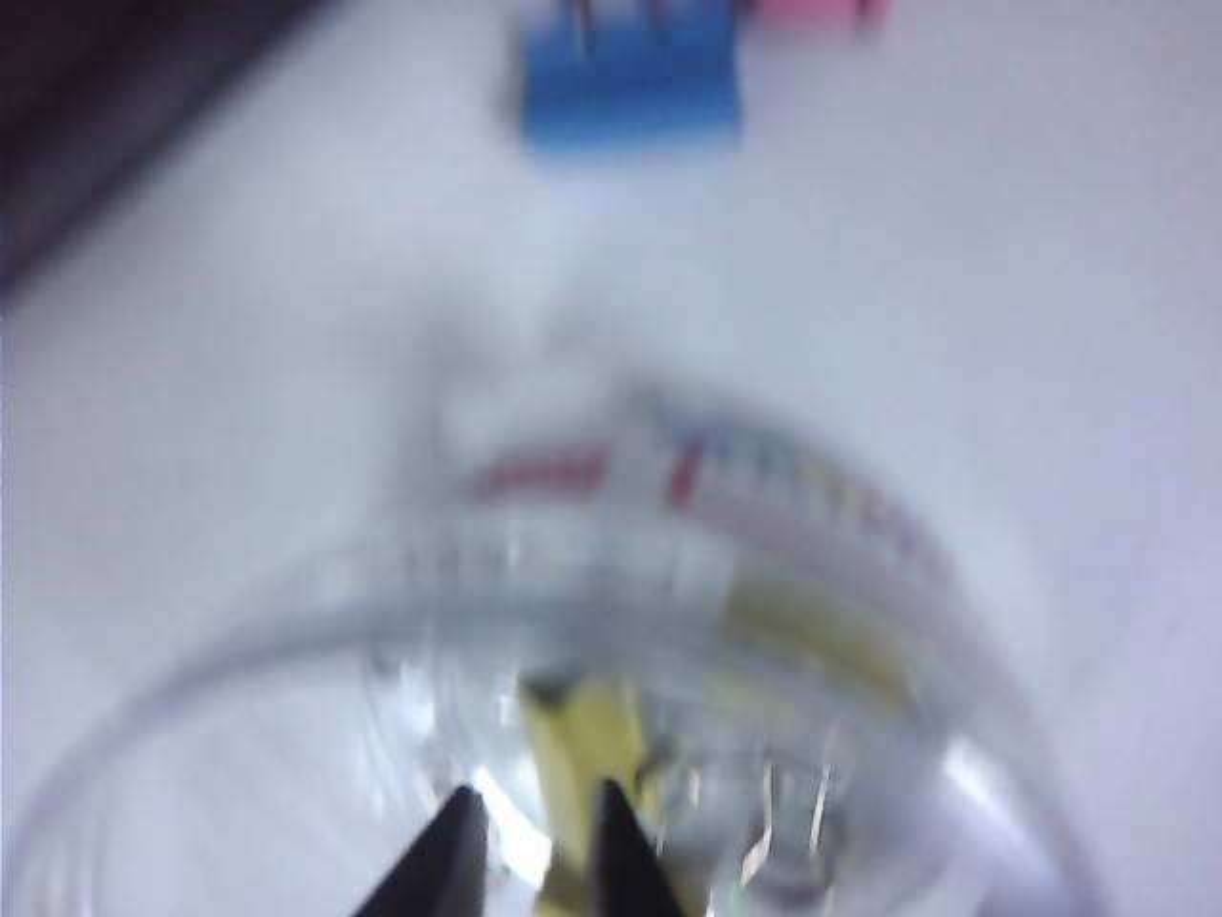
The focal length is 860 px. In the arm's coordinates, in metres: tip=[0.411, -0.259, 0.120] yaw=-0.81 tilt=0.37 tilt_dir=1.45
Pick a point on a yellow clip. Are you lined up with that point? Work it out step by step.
Yellow clip: pixel (573, 738)
Spot straight below the gripper: (619, 672)
Offset right in the image ≈ -0.007 m
Offset up in the image ≈ -0.011 m
Image right, in the arm's axes = (cos(yaw), sin(yaw)) = (cos(-0.81), sin(-0.81)) = (0.689, -0.724)
Image up, in the arm's axes = (-sin(yaw), cos(yaw)) = (0.724, 0.689)
Move = offset right × image right + offset up × image up = -0.007 × (0.689, -0.724) + (-0.011) × (0.724, 0.689) = (-0.013, -0.003) m
New position = tip + move = (0.411, -0.259) + (-0.013, -0.003) = (0.398, -0.262) m
Distance to move = √((-0.013)² + (-0.003)²) = 0.013 m
Lined up (within 0.02 m)? 0.013 < 0.02, so yes
